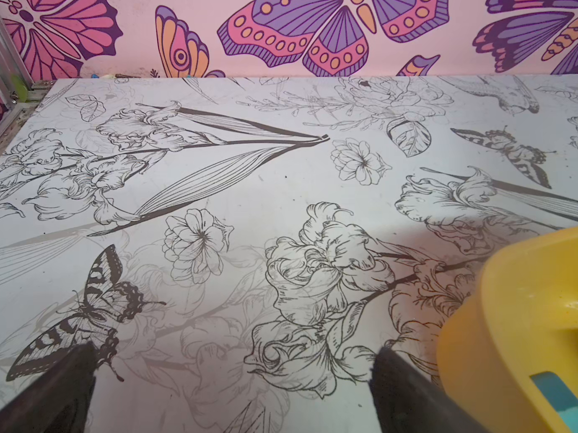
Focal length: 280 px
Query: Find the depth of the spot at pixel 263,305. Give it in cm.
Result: About 19.4 centimeters from the camera.
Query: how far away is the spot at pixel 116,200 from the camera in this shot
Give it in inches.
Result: Maybe 9.0 inches.
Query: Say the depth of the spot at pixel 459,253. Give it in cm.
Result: Approximately 24.3 centimeters.
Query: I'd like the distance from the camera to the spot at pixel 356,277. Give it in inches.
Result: Somewhere near 8.5 inches.
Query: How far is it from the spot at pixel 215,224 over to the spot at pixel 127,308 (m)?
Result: Around 0.086 meters.
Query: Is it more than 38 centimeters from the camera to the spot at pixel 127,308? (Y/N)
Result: N
